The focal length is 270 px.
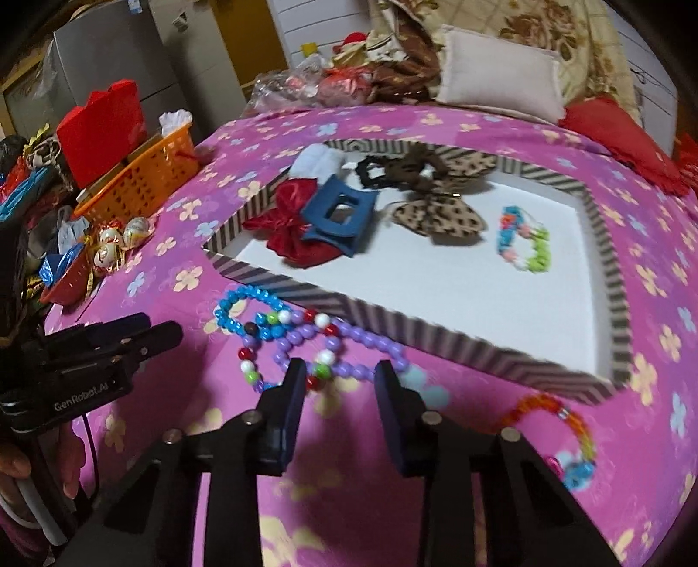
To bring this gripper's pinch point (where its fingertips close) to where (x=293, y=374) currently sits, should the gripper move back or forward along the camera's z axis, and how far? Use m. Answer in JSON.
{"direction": "back", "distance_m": 0.023}

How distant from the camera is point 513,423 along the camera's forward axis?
112 millimetres

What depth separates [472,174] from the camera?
21.5 centimetres

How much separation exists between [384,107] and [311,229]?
1.710 feet

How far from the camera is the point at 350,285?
196 mm

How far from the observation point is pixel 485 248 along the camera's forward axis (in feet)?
0.622

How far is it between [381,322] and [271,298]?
0.092 m

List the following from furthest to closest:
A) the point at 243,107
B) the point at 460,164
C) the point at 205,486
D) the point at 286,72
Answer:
the point at 243,107 > the point at 286,72 > the point at 460,164 > the point at 205,486

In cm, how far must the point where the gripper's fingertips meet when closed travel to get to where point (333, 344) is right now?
2.6

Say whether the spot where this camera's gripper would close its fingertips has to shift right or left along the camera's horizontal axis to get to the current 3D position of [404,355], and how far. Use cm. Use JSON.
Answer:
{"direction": "right", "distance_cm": 3.9}

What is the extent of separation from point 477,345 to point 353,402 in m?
0.076

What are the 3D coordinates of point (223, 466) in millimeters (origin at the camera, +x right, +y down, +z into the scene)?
(-30, 44, 56)

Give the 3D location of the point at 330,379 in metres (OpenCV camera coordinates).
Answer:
(-0.004, 0.049, 0.157)

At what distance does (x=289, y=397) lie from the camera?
92 mm

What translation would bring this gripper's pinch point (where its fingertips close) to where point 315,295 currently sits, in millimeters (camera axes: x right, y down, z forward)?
(-14, -38, 32)

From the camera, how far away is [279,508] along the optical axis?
0.113 metres

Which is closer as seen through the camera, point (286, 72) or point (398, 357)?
point (398, 357)

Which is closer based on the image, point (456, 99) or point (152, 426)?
point (152, 426)

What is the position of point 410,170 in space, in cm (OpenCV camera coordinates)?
(6.7, -11.6, 21.7)

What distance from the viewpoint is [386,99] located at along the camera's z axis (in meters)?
0.654

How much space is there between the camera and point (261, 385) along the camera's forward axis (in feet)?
0.514

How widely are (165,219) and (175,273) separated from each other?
0.171 metres

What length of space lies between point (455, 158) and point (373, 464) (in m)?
0.295

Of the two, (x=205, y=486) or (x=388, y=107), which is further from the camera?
(x=388, y=107)

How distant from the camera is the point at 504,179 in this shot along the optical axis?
22.8 cm

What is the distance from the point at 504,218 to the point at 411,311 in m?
0.132

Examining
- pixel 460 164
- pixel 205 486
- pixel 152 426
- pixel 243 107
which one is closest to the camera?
pixel 205 486
